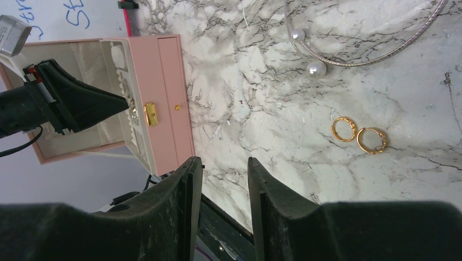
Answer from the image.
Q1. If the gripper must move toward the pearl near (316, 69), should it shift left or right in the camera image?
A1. Right.

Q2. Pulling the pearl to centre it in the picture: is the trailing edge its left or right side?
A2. Right.

